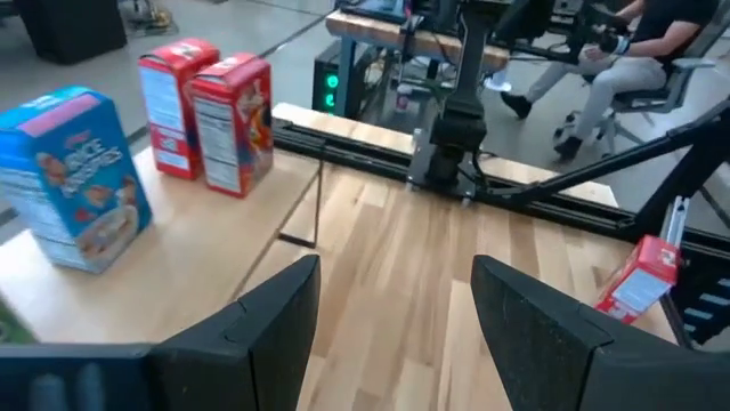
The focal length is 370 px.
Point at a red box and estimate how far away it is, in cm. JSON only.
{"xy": [642, 280], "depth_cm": 44.0}
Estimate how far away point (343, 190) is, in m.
0.665
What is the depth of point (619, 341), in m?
0.059
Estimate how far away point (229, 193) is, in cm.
38.4
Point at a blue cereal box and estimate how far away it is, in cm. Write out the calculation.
Location: (70, 178)
Edges: (40, 97), (100, 271)
Span in the image = √((100 − 40)² + (271 − 97)²) = 184 px
Physical span ≈ 13.3 cm
Depth = focal length × physical span ÷ span in the image = 370 × 13.3 ÷ 184 = 26.7 cm
